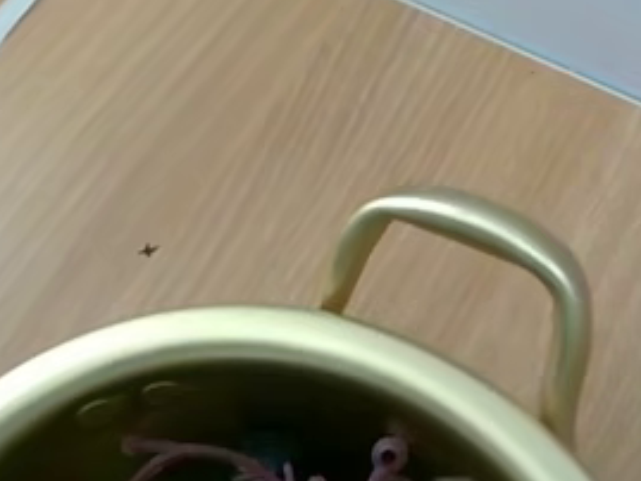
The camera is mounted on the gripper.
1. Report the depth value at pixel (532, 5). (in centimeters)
27 centimeters.
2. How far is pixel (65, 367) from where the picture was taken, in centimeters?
18 centimeters.
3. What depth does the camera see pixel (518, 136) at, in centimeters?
28 centimeters.
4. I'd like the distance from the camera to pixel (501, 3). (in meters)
0.28 meters.
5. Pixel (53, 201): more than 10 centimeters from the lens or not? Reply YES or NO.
YES.
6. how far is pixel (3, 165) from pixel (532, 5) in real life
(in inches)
7 inches.
